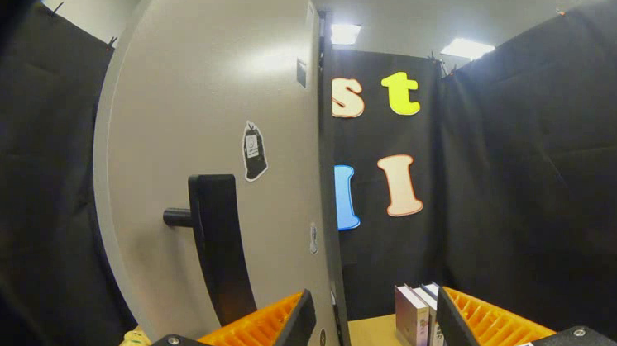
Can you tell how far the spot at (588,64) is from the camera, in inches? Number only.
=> 14.3
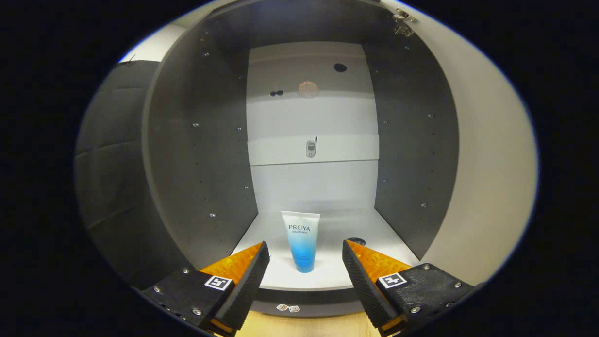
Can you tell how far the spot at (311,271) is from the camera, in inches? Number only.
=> 7.3
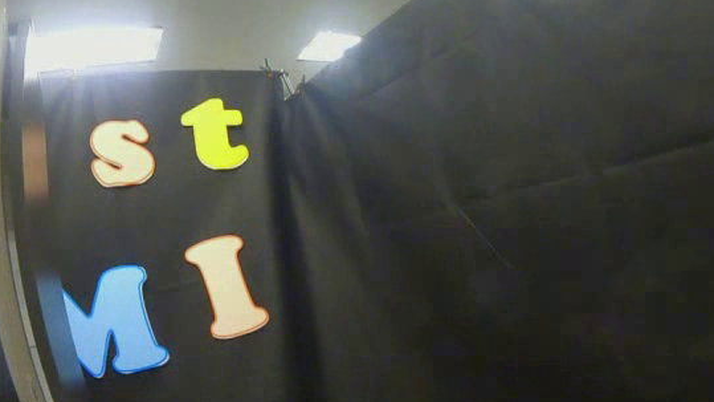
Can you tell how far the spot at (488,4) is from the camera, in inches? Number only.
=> 28.3
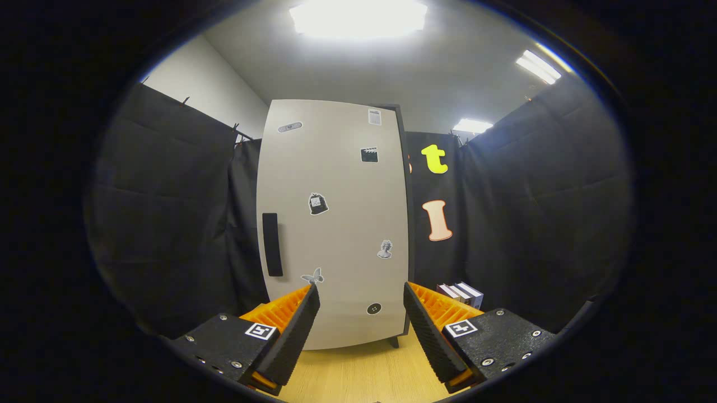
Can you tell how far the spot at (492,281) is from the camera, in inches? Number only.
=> 30.5
